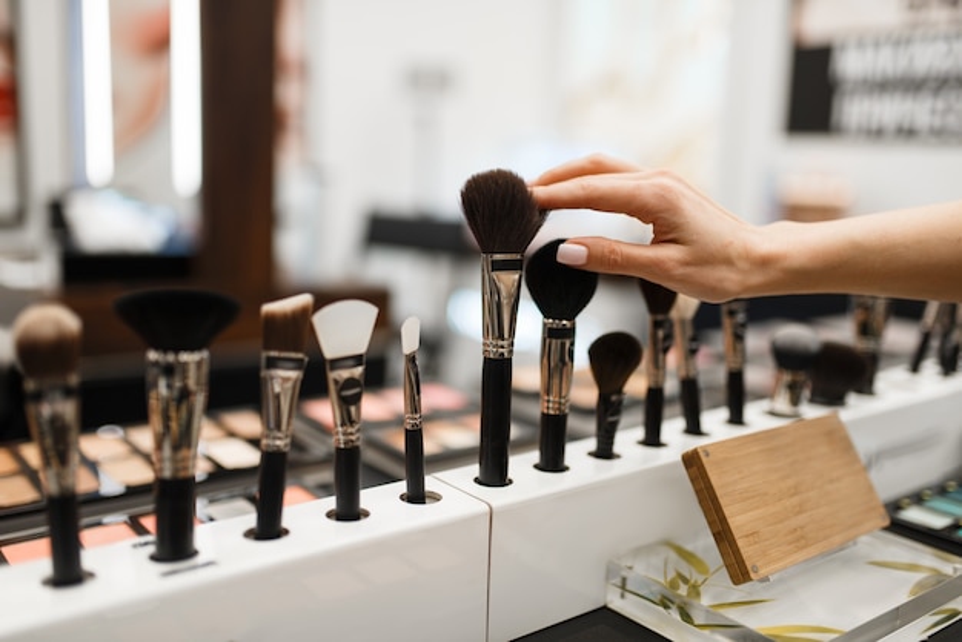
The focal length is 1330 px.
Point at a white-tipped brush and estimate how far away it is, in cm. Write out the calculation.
Position in the image: (346, 392)
Edge pixels: (344, 300), (348, 519)
Span in pixels = √((348 − 344)² + (519 − 300)²) = 219 px
True span ≈ 10.1 cm
Distance = focal length × true span / span in pixels = 1330 × 10.1 / 219 = 61.3 cm
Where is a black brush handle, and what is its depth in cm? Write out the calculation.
Position in the image: (495, 421)
Edge pixels: (492, 484), (497, 360)
Span in pixels = √((497 − 492)² + (484 − 360)²) = 124 px
True span ≈ 6.3 cm
Distance = focal length × true span / span in pixels = 1330 × 6.3 / 124 = 67.6 cm
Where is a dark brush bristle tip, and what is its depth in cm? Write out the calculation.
Position in the image: (177, 317)
Edge pixels: (117, 314), (235, 317)
Span in pixels = √((235 − 117)² + (317 − 314)²) = 118 px
True span ≈ 5.0 cm
Distance = focal length × true span / span in pixels = 1330 × 5.0 / 118 = 56.4 cm
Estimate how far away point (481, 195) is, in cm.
64.5
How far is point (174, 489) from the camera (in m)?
0.575
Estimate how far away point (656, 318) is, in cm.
74.4
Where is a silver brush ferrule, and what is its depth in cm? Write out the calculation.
Position in the image: (177, 409)
Edge pixels: (172, 478), (179, 352)
Span in pixels = √((179 − 172)² + (478 − 352)²) = 126 px
True span ≈ 5.4 cm
Distance = focal length × true span / span in pixels = 1330 × 5.4 / 126 = 57.0 cm
